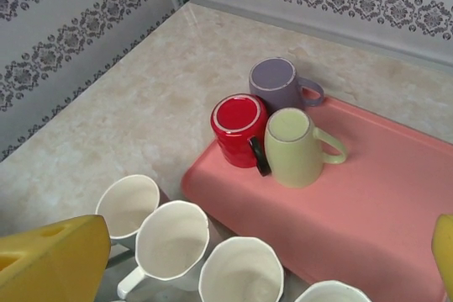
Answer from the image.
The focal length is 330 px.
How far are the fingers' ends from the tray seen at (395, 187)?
41.8 centimeters.

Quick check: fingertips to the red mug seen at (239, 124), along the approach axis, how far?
34.3 centimeters.

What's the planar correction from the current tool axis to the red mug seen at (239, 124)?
Left 4.0 centimeters, down 15.4 centimeters.

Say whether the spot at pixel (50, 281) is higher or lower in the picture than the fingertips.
Lower.

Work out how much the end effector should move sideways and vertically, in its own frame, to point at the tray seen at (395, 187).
Right 17.8 centimeters, down 23.2 centimeters.

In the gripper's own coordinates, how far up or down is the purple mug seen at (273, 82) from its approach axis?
Down 11.5 centimeters.

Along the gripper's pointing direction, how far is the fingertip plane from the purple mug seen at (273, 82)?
40.5 centimeters.

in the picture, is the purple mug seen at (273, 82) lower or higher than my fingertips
Higher.

